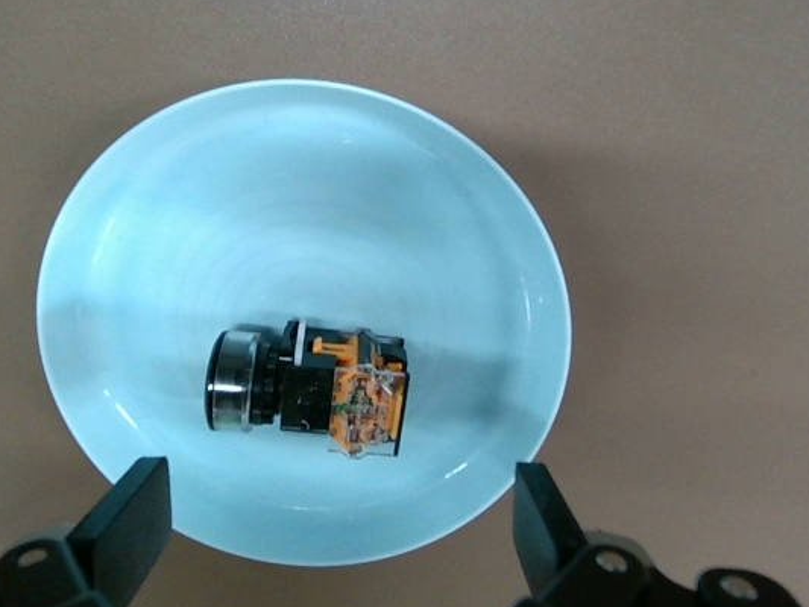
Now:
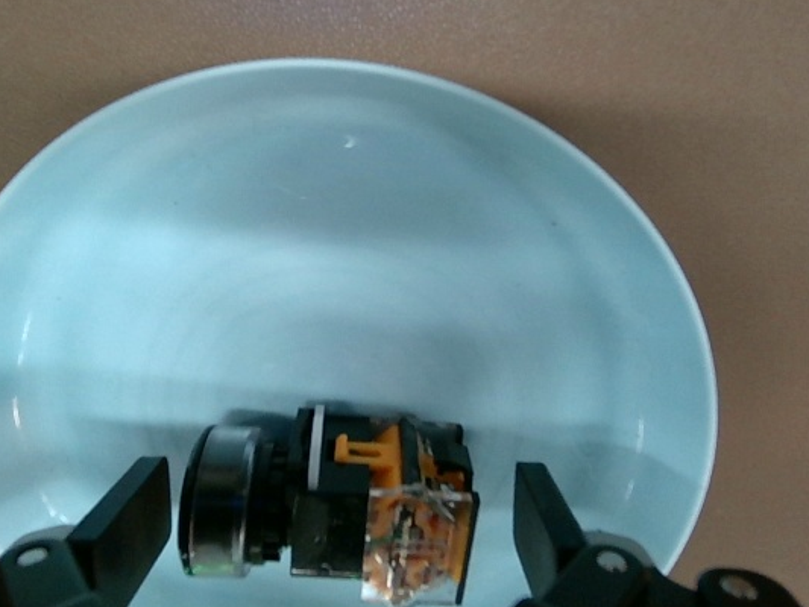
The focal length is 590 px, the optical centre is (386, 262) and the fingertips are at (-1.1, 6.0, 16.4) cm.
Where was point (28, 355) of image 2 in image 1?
[97, 279]
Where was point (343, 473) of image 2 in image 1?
[318, 359]
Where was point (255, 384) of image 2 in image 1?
[258, 304]
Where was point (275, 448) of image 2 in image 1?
[271, 346]
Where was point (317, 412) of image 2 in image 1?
[301, 322]
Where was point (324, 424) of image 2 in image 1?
[306, 329]
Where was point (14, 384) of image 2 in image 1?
[87, 300]
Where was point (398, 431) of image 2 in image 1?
[358, 339]
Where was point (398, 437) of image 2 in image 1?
[357, 342]
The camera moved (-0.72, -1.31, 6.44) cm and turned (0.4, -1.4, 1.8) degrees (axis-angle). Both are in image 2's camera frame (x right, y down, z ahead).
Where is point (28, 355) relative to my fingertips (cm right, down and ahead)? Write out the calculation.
In image 1: (97, 279)
Lens distortion: small
With the camera's turn undone = (97, 279) rotated by (-0.4, 1.4, -1.8) degrees = (115, 292)
Disparity in x = 115 − 28 = 87 px
Pixels from centre = 115 − 386 = -271 px
Depth = (focal length × move right − pixels from centre × move ahead) ÷ disparity = (590 × (-0.72) − (-271) × 6.44) ÷ 87 = (-424.8 − (-1745.24)) ÷ 87 = 1320.44 ÷ 87 = 15.2 cm
Right of the camera = (x − centre x) × depth ÷ focal length = (28 − 386) × 15.2 ÷ 590 = -9.2 cm
Down from the camera = (y − centre y) × depth ÷ focal length = (355 − 262) × 15.2 ÷ 590 = 2.4 cm
From the fingertips = (right, down, depth) − fingertips = (-9.2, 2.4, 15.2) − (-1.1, 6.0, 16.4) = (-8.1, -3.6, -1.2) cm
Would the fingertips close on that exact spot? no
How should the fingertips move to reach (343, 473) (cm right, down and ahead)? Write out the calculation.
In image 1: (318, 359)
Lens distortion: small
With the camera's turn undone = (318, 359) rotated by (-0.4, 1.4, -1.8) degrees = (336, 365)
Disparity in y = 365 − 473 = -108 px
Pixels from centre = 365 − 262 = 103 px
Depth = (focal length × move down − pixels from centre × move ahead) ÷ disparity = (590 × (-1.31) − 103 × 6.44) ÷ (-108) = (-772.9 − 663.32) ÷ (-108) = -1436.22 ÷ (-108) = 13.3 cm
Right of the camera = (x − centre x) × depth ÷ focal length = (343 − 386) × 13.3 ÷ 590 = -1.0 cm
Down from the camera = (y − centre y) × depth ÷ focal length = (473 − 262) × 13.3 ÷ 590 = 4.8 cm
From the fingertips = (right, down, depth) − fingertips = (-1.0, 4.8, 13.3) − (-1.1, 6.0, 16.4) = (0.1, -1.2, -3.1) cm
Would the fingertips close on that exact spot? maybe
